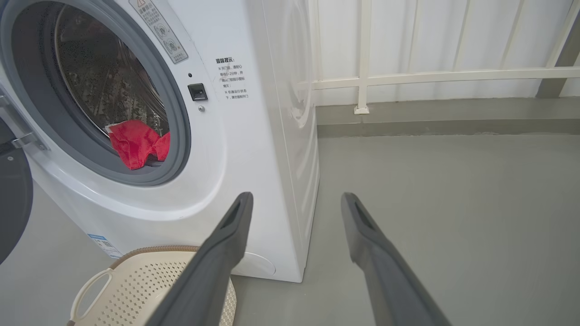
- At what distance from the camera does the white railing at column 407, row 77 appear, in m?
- 0.863 meters
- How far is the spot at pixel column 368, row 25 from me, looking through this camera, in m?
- 0.770 meters
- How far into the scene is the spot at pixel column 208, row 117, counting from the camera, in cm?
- 29.3 centimeters
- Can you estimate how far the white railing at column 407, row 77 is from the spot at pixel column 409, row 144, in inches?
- 10.6 inches
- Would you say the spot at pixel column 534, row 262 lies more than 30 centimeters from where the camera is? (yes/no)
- Yes
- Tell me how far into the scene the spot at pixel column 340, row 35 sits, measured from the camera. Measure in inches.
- 32.5 inches
